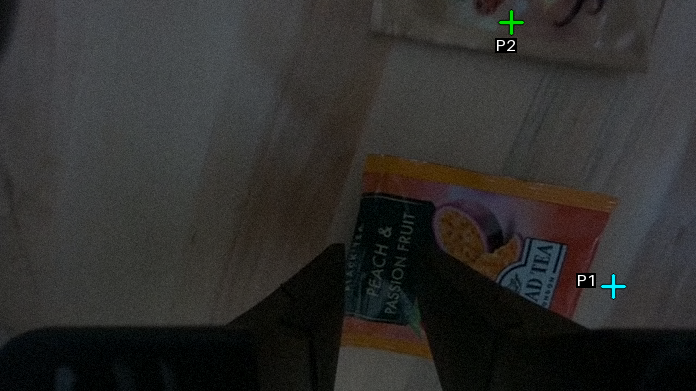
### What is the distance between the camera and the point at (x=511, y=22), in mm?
about 91 millimetres

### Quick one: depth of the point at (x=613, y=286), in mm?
about 111 millimetres

